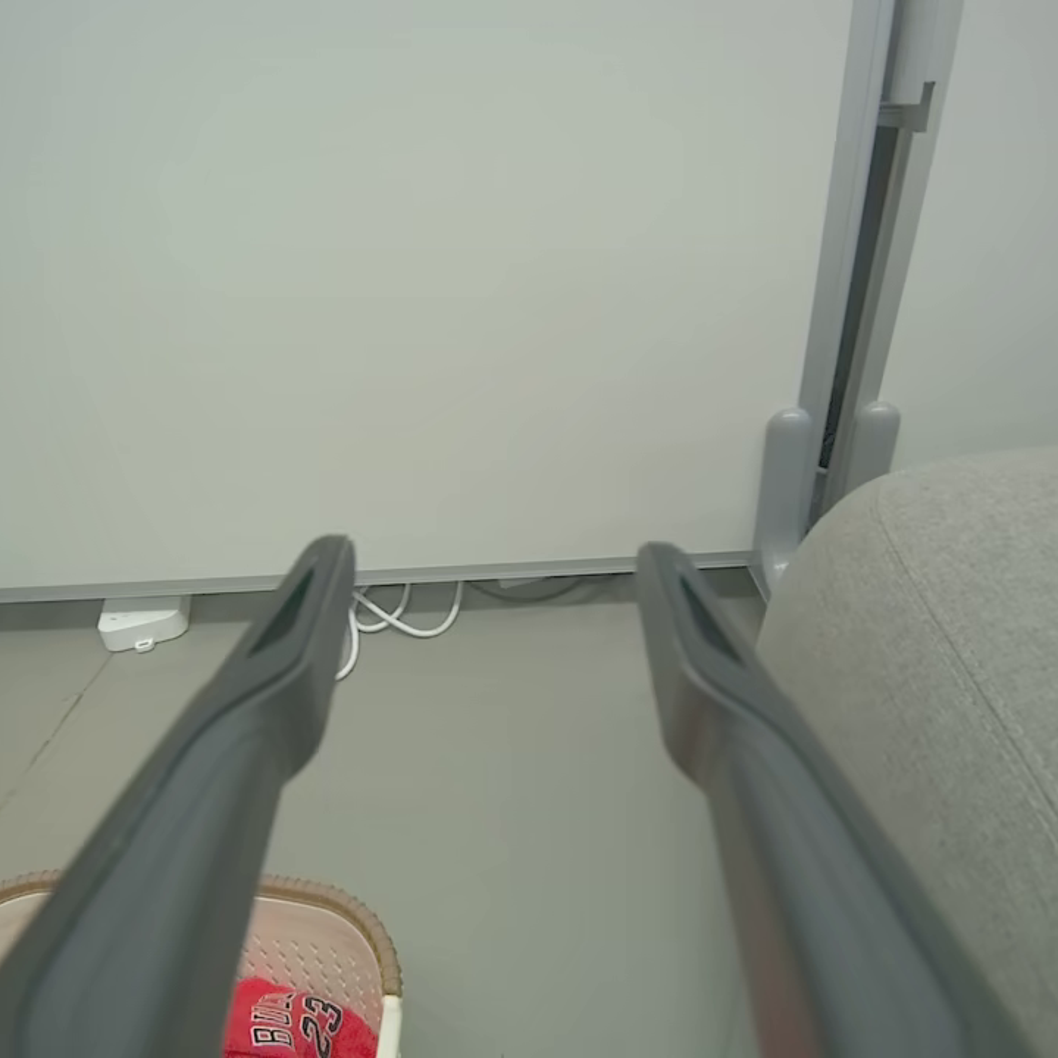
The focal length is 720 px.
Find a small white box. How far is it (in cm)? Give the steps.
Location: (144, 622)
Edge pixels: (99, 624), (188, 624)
Apparent span = 188 - 99 = 89 px
Real span ~ 10.0 cm
Distance from the camera = focal length * real span / apparent span = 720 * 10.0 / 89 = 80.9 cm
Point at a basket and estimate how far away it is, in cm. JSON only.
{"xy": [321, 949], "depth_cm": 42.3}
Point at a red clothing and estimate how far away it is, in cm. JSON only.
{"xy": [313, 1019], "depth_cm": 43.4}
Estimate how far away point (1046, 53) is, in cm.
49.9
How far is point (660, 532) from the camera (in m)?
0.738
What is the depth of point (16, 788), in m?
0.675
